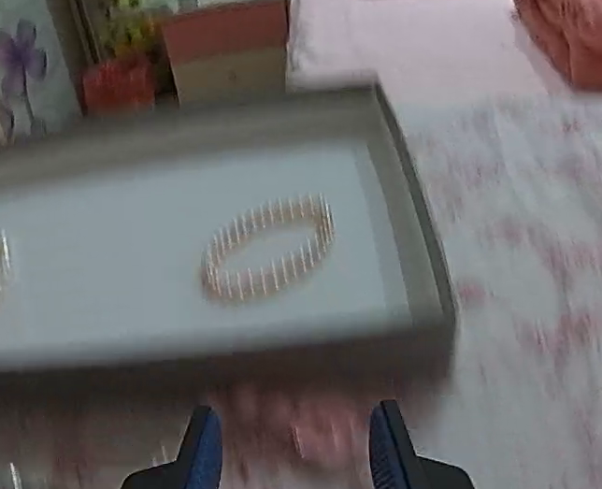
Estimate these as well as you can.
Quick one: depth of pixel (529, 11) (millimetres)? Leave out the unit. 1292
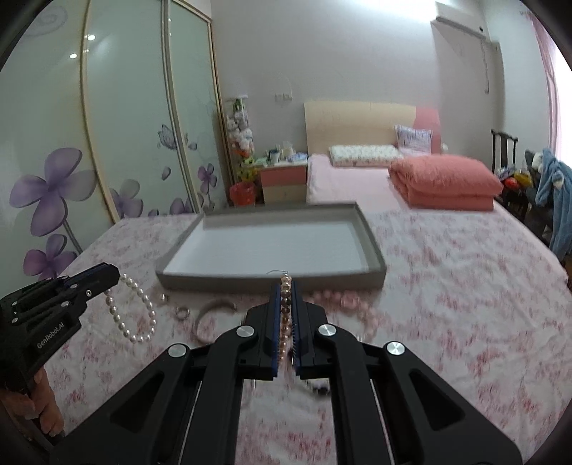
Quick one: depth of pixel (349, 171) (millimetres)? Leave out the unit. 1658
